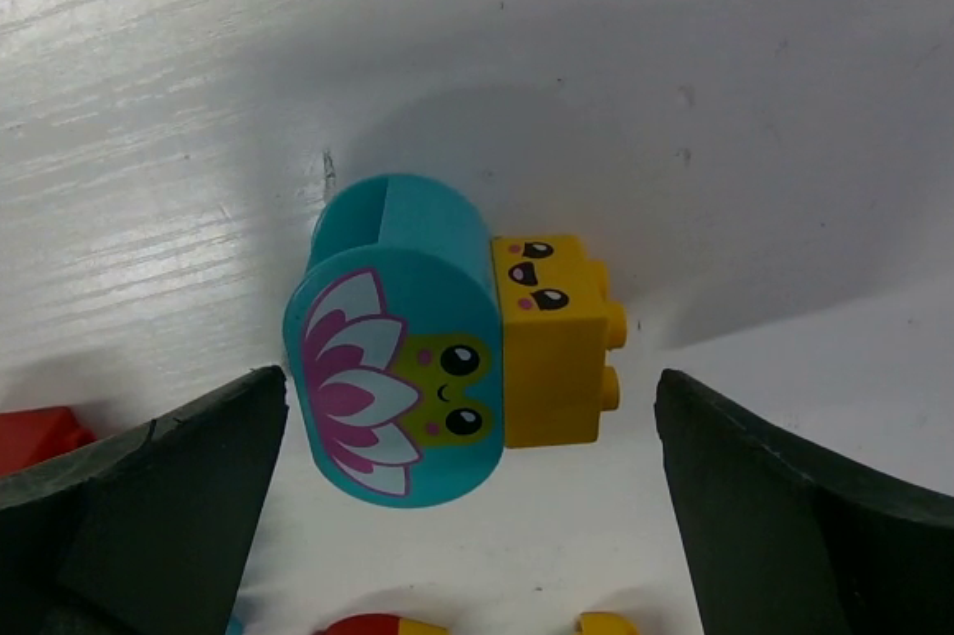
Would moving the yellow face-printed brick located at column 555, row 333 rightward in the camera view bring it horizontally closer to the lotus located at column 387, row 356?
=> No.
If the yellow face-printed brick located at column 555, row 333 tows the lotus located at column 387, row 356 behind it, which way is the pair heading in the image, right or left?
=> Right.
